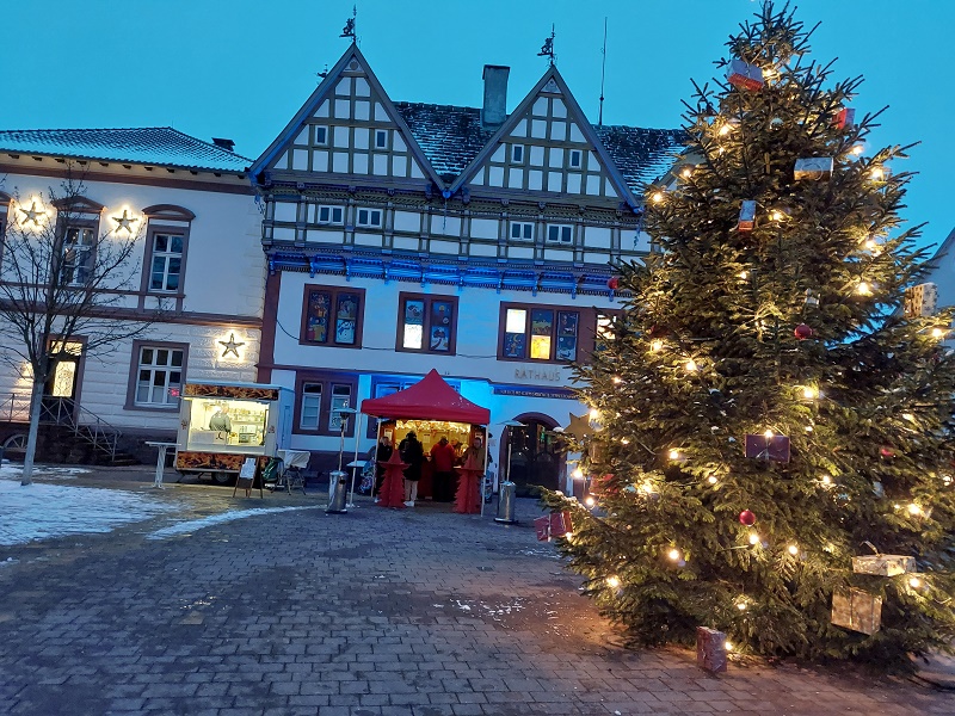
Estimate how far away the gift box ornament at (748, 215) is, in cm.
689.4
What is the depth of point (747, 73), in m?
6.905
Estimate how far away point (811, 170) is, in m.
6.273
